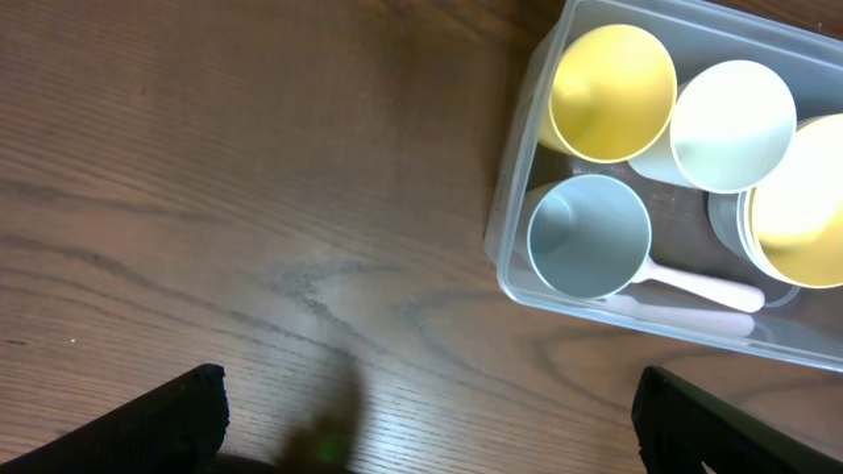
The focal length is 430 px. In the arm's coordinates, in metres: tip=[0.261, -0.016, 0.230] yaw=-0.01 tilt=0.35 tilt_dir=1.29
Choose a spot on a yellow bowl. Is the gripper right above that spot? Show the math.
Yellow bowl: at (613, 94)
Going straight down, the gripper lands at: (393, 242)
Gap right in the image ≈ 0.148 m
Gap up in the image ≈ 0.108 m
Image right, in the arm's axes = (cos(yaw), sin(yaw)) = (cos(-0.01), sin(-0.01)) = (1.000, -0.010)
Image up, in the arm's axes = (-sin(yaw), cos(yaw)) = (0.010, 1.000)
Move = gap right * image right + gap up * image up = 0.148 * (1.000, -0.010) + 0.108 * (0.010, 1.000) = (0.149, 0.107) m
New position = tip + move = (0.261, -0.016) + (0.149, 0.107) = (0.410, 0.091) m
Length of the move = sqrt(0.149^2 + 0.107^2) = 0.183 m
Lined up (within 0.02 m)? 0.183 >= 0.02, so no
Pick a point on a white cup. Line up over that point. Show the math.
White cup: at (718, 150)
Going straight down, the gripper lands at: (393, 242)
Gap right in the image ≈ 0.202 m
Gap up in the image ≈ 0.069 m
Image right, in the arm's axes = (cos(yaw), sin(yaw)) = (cos(-0.01), sin(-0.01)) = (1.000, -0.010)
Image up, in the arm's axes = (-sin(yaw), cos(yaw)) = (0.010, 1.000)
Move = gap right * image right + gap up * image up = 0.202 * (1.000, -0.010) + 0.069 * (0.010, 1.000) = (0.203, 0.067) m
New position = tip + move = (0.261, -0.016) + (0.203, 0.067) = (0.464, 0.051) m
Length of the move = sqrt(0.203^2 + 0.067^2) = 0.214 m
Lined up before the move (within 0.02 m)? 0.214 >= 0.02, so no
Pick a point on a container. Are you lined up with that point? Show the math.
Container: at (709, 34)
Going straight down, the gripper lands at: (393, 242)
Gap right in the image ≈ 0.181 m
Gap up in the image ≈ 0.134 m
Image right, in the arm's axes = (cos(yaw), sin(yaw)) = (cos(-0.01), sin(-0.01)) = (1.000, -0.010)
Image up, in the arm's axes = (-sin(yaw), cos(yaw)) = (0.010, 1.000)
Move = gap right * image right + gap up * image up = 0.181 * (1.000, -0.010) + 0.134 * (0.010, 1.000) = (0.182, 0.132) m
New position = tip + move = (0.261, -0.016) + (0.182, 0.132) = (0.443, 0.116) m
Length of the move = sqrt(0.182^2 + 0.132^2) = 0.225 m
Lined up (within 0.02 m)? 0.225 >= 0.02, so no
